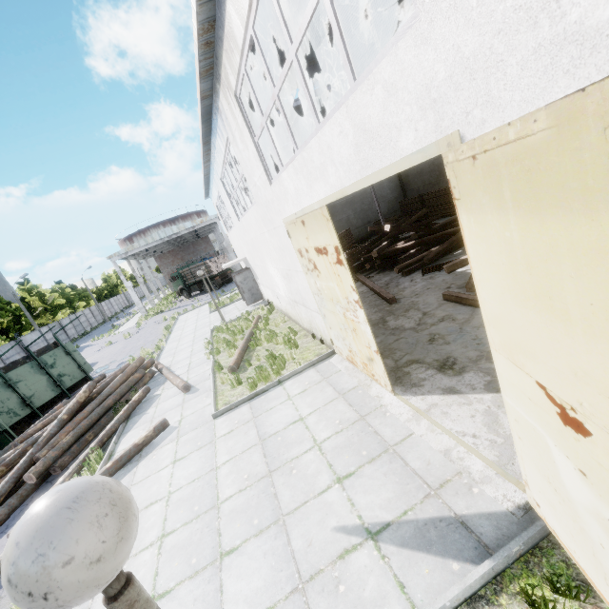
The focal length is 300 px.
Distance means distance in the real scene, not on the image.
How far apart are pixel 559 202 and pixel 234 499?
5.96m

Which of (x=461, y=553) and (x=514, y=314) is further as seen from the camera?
(x=461, y=553)

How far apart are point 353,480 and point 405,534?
1111 millimetres

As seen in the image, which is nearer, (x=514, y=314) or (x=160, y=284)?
(x=514, y=314)

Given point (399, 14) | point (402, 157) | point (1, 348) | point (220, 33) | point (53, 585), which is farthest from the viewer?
point (1, 348)

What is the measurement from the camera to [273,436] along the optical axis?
6.48 m

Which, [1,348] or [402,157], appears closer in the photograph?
[402,157]

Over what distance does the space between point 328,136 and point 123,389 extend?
11895 mm

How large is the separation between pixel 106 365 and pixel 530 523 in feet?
75.2

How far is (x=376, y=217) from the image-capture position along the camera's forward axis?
2730cm

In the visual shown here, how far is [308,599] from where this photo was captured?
3.48m

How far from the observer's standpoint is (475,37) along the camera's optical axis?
6.41 feet

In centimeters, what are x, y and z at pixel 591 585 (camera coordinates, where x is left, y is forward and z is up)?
(-259, 274, -253)

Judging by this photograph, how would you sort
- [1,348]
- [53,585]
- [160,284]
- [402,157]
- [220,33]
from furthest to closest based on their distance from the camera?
[160,284] > [1,348] > [220,33] > [402,157] > [53,585]

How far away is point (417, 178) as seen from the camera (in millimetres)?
25609

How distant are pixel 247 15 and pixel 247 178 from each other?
15.5 feet

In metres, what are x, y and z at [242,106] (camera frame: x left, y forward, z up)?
(1.43, 6.96, 4.54)

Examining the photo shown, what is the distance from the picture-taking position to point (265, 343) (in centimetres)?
1220

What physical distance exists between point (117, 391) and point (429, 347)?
11124 mm

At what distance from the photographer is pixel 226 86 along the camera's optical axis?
23.4 ft

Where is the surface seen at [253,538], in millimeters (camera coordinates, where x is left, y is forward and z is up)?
(746, 4461, -3422)

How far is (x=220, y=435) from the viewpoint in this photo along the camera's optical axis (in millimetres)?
7297

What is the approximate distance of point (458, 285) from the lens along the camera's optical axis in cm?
981
